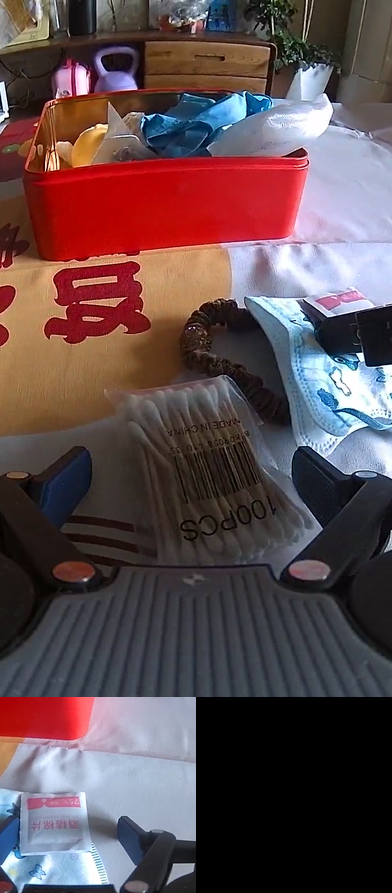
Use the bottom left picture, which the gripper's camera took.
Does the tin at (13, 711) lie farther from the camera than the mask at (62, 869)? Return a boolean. True
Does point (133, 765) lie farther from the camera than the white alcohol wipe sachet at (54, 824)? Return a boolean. True
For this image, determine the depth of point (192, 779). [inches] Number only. 7.3
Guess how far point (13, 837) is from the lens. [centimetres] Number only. 12.4
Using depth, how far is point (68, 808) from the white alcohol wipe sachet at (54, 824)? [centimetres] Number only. 1.8
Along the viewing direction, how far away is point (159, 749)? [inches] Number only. 8.2
